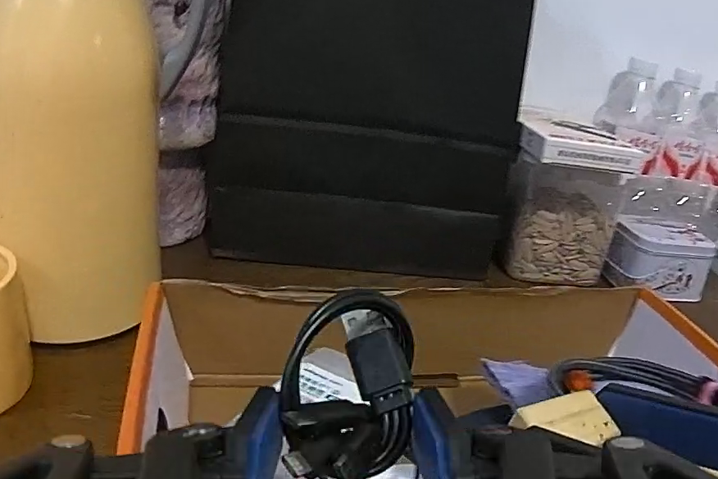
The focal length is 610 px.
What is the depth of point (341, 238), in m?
0.53
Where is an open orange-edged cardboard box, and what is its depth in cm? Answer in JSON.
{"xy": [511, 321], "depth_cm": 38.3}
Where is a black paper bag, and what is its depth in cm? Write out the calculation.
Pixel: (370, 86)
Edges: (221, 67), (520, 104)
Span in pixels = √((520 - 221)² + (104 - 67)²) = 301 px
Real span ≈ 25.2 cm
Distance = focal length · real span / span in pixels = 610 · 25.2 / 301 = 51.1 cm
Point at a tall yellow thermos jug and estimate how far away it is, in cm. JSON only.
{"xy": [61, 128], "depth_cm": 32.8}
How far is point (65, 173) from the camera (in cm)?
33.9
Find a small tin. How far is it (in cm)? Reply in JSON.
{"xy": [658, 258], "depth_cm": 53.3}
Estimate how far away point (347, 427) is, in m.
0.15
